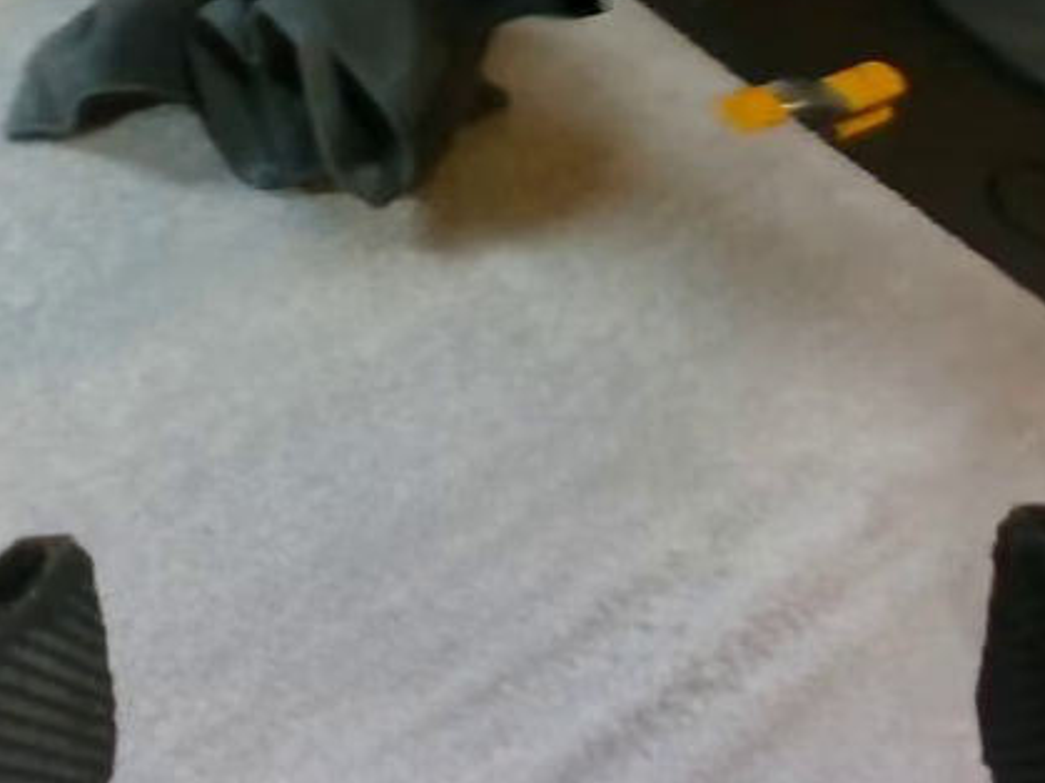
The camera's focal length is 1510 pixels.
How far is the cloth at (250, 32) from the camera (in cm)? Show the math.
True size ≈ 17.9 cm
Endpoints: (88, 10), (476, 63)
Size in the image = √((476 − 88)² + (63 − 10)²) = 392 px
Distance from the camera = focal length × true size ÷ size in the image = 1510 × 17.9 ÷ 392 = 69.0 cm
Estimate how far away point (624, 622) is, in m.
0.563
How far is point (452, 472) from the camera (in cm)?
59.7
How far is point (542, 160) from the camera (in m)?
0.755
